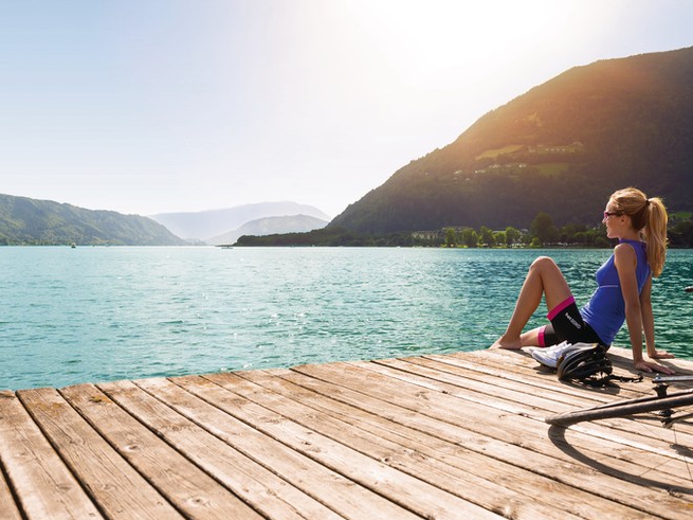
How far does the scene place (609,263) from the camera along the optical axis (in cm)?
654

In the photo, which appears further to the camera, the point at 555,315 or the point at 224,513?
the point at 555,315

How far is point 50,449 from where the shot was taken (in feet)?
12.7

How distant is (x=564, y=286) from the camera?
688 centimetres

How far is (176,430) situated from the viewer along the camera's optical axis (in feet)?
14.1

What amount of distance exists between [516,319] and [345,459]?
4.40 m

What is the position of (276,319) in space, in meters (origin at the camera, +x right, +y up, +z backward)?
(-3.58, -3.09, -32.11)

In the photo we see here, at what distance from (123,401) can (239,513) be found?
267 centimetres

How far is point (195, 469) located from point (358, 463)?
2.98ft

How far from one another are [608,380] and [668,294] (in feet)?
136

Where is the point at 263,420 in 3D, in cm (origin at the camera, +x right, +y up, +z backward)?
(-60, -118, -455)

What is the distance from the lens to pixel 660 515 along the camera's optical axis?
272 centimetres

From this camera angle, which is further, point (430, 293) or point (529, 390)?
point (430, 293)

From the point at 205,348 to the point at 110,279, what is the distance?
170 ft

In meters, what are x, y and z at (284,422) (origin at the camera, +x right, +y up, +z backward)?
(-0.45, -1.18, -4.52)

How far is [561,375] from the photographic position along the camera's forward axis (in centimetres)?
564

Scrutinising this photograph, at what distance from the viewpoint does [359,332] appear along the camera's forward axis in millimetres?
26335

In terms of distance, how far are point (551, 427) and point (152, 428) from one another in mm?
2777

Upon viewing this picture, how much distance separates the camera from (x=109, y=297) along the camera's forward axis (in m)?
47.0

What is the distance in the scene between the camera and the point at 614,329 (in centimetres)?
661

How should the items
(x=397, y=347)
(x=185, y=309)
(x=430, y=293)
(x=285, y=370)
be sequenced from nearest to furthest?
(x=285, y=370) → (x=397, y=347) → (x=185, y=309) → (x=430, y=293)

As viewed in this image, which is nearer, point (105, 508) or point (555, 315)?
point (105, 508)

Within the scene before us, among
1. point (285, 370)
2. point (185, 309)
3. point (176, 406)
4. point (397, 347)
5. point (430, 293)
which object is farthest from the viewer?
point (430, 293)
